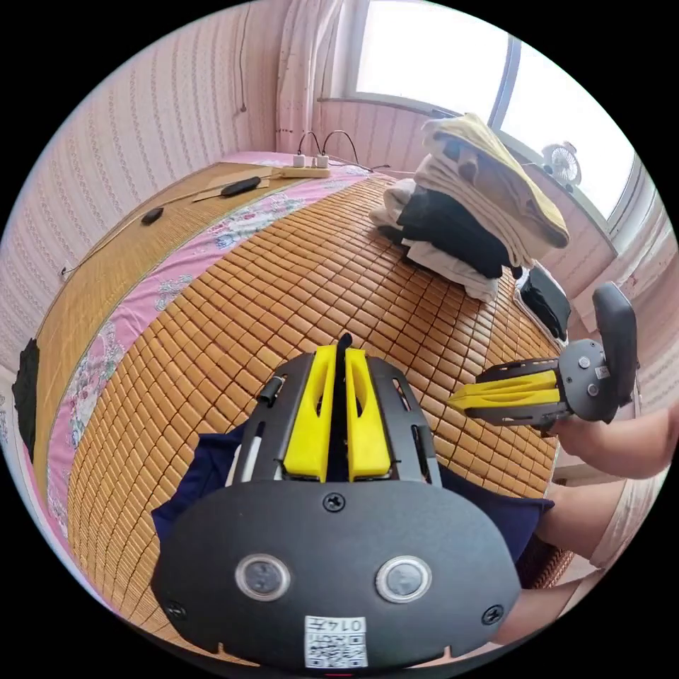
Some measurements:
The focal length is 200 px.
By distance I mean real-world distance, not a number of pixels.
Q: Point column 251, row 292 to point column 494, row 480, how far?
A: That's roughly 580 millimetres.
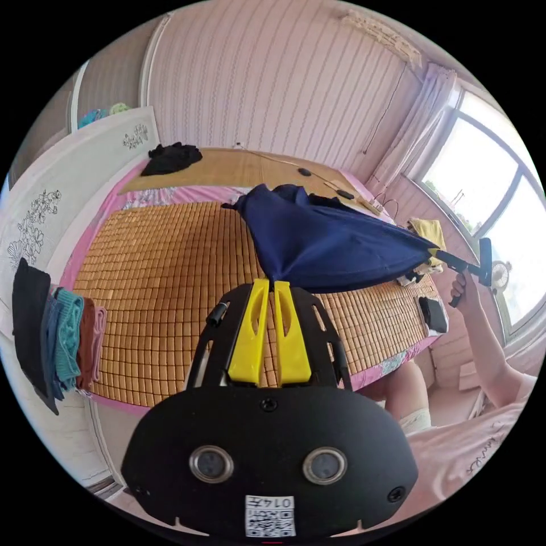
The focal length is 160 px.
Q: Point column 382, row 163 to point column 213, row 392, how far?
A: That's roughly 3041 millimetres.
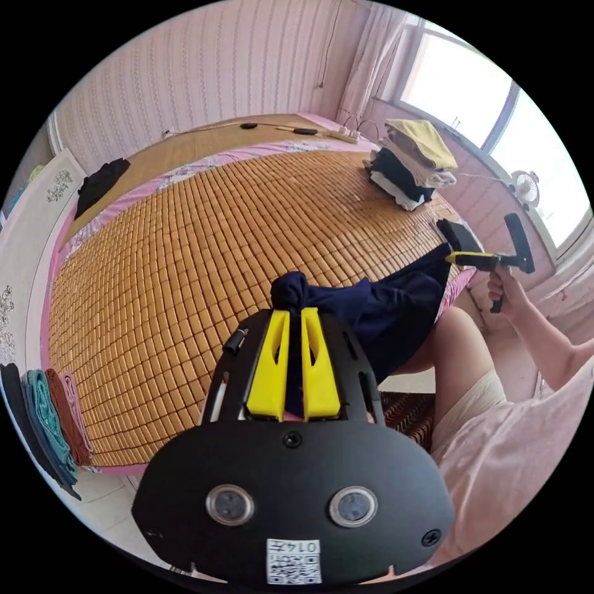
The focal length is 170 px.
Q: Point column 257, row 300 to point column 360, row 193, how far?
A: That's roughly 659 millimetres.
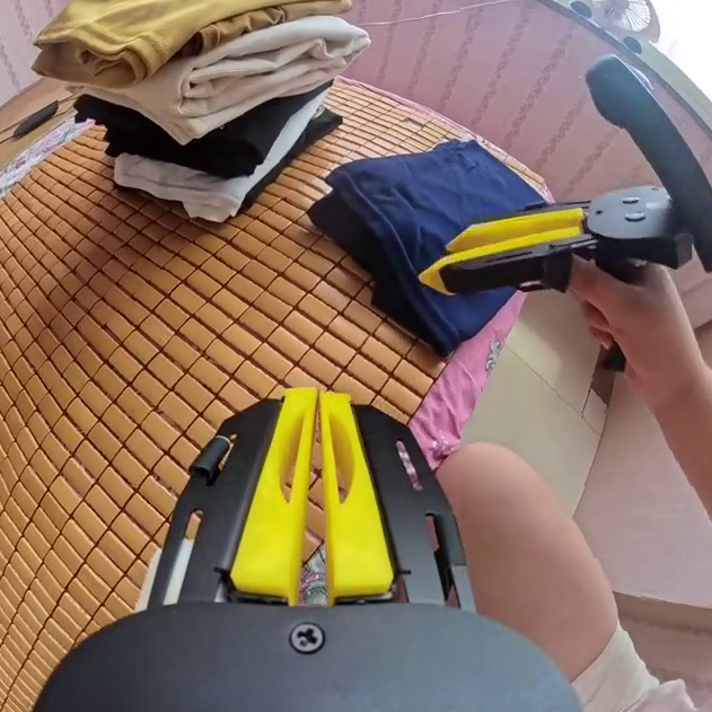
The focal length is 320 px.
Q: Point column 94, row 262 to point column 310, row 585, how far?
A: That's roughly 526 millimetres.
